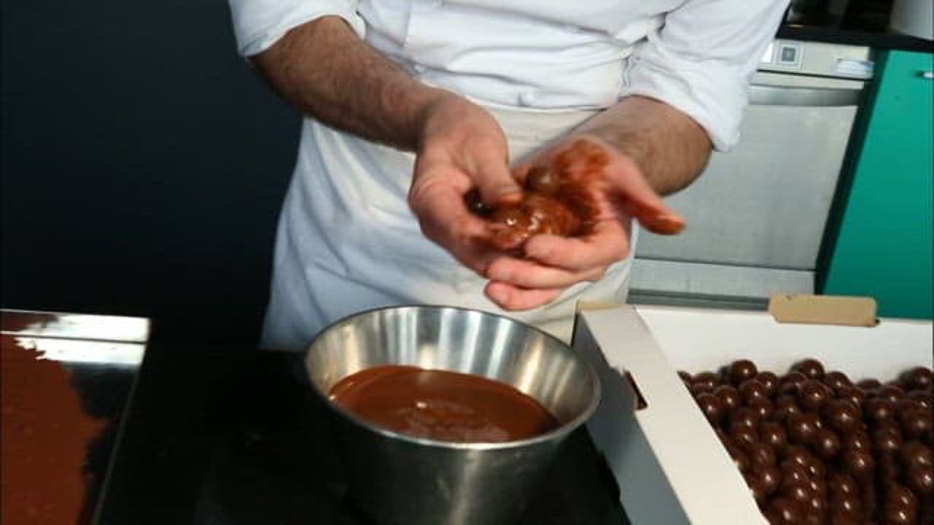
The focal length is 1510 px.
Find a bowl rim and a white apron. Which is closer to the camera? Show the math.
Bowl rim: at (445, 444), depth ≈ 101.2 cm
White apron: at (387, 241), depth ≈ 141.5 cm
Compare the depths: 101.2 < 141.5
Closer: bowl rim
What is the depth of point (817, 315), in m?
1.523
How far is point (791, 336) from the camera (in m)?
1.528
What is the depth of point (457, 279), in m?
1.422
